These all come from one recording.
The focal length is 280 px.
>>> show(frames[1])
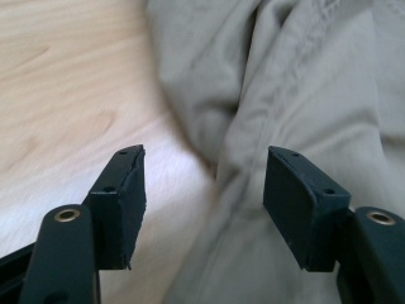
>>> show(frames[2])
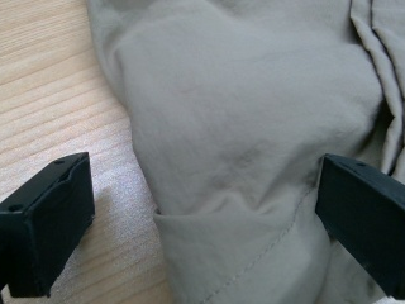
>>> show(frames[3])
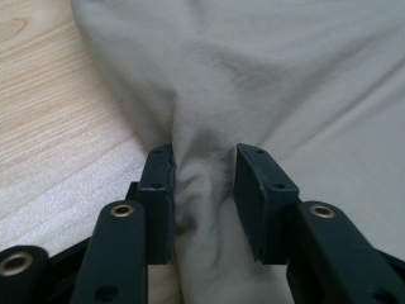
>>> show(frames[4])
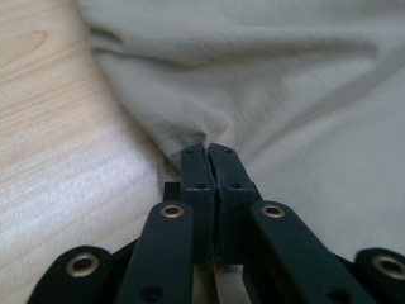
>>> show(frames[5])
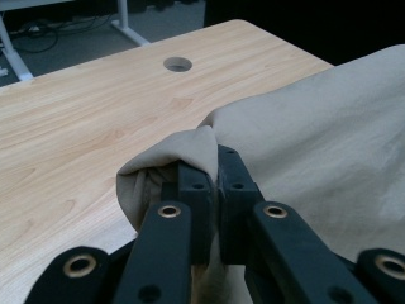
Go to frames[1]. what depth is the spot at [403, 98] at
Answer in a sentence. Seen from the camera, the spot at [403, 98] lies at a depth of 19.0 centimeters.
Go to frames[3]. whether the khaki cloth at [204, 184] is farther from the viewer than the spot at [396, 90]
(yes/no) No
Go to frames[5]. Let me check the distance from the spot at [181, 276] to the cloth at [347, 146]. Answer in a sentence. As the crow flies, the spot at [181, 276] to the cloth at [347, 146] is 11.3 centimeters.
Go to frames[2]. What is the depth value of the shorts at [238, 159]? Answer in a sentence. Measured from the camera, the shorts at [238, 159] are 9.7 centimeters away.
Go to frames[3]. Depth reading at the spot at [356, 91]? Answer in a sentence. Judging by eye, the spot at [356, 91] is 13.5 centimeters from the camera.
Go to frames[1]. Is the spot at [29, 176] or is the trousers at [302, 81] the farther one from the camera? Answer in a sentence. For the spot at [29, 176] versus the trousers at [302, 81], the deeper object is the trousers at [302, 81].
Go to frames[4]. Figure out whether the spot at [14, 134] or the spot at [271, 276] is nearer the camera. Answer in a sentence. Measured from the camera, the closer of the spot at [271, 276] and the spot at [14, 134] is the spot at [271, 276].
